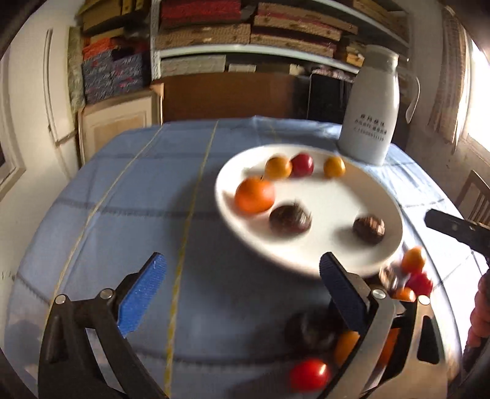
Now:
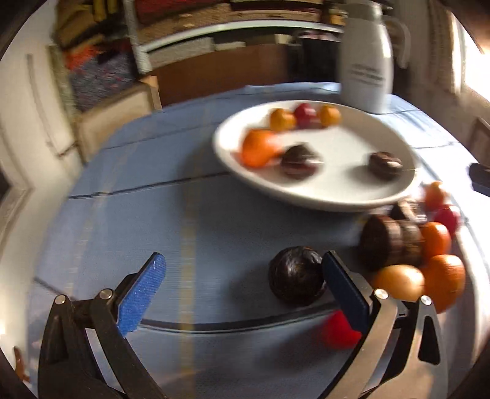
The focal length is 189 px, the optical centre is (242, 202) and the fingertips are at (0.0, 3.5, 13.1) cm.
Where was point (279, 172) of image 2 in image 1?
[268, 227]
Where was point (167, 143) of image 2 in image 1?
[165, 167]
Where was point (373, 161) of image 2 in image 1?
[361, 225]
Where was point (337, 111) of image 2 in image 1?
[336, 166]
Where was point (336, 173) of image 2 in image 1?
[324, 234]
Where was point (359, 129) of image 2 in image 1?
[353, 186]
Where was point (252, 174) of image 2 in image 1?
[240, 224]
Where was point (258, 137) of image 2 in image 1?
[254, 186]
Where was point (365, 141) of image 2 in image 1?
[357, 199]
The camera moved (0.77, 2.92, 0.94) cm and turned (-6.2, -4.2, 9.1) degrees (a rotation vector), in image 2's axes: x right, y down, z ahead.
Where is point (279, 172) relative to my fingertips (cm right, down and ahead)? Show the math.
Same point in image 1: (268, 227)
Lens distortion: small
With the camera's turn undone = (268, 227) rotated by (6.2, 4.2, -9.1) degrees = (284, 201)
Parallax in y = 201 − 172 = 29 px
Pixels from centre = 201 − 202 = -1 px
Depth = (focal length × move down − pixels from centre × move ahead) ÷ parallax = (189 × 2.92 − (-1) × 0.94) ÷ 29 = (551.88 − (-0.94)) ÷ 29 = 552.82 ÷ 29 = 19.1 cm
Right of the camera ≈ 3.9 cm
Down from the camera ≈ -3.0 cm
Offset = (right, down, depth) − fingertips = (3.9, -3.0, 19.1) − (0.0, 3.5, 13.1) = (3.9, -6.5, 6.0) cm
Would closing now pinch that exact spot? no
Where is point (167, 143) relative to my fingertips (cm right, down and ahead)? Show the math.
Same point in image 1: (165, 167)
Lens distortion: too large to triangulate
Estimated depth ≈ 30.9 cm
Right of the camera ≈ -13.5 cm
Down from the camera ≈ -10.5 cm
Offset = (right, down, depth) − fingertips = (-13.5, -10.5, 30.9) − (0.0, 3.5, 13.1) = (-13.5, -14.0, 17.8) cm
Would closing now pinch that exact spot? no
